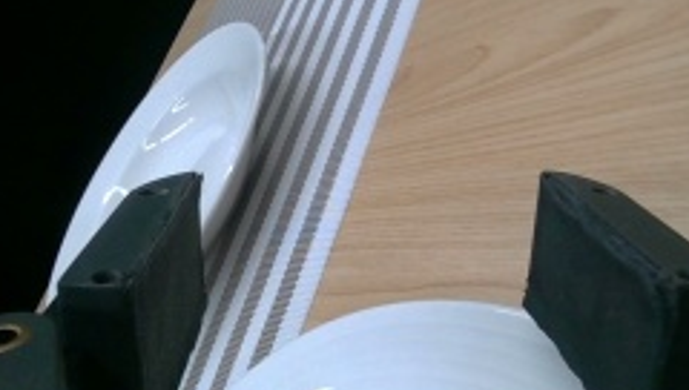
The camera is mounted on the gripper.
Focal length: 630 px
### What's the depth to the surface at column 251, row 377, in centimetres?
16.6 cm from the camera.

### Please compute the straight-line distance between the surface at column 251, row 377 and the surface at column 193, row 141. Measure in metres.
roughly 0.255 m

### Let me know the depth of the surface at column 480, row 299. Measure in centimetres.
18.9 cm or so.

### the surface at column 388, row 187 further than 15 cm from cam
Yes

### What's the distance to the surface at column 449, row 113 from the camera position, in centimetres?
Its depth is about 24.0 cm.

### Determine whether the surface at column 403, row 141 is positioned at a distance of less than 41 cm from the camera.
Yes

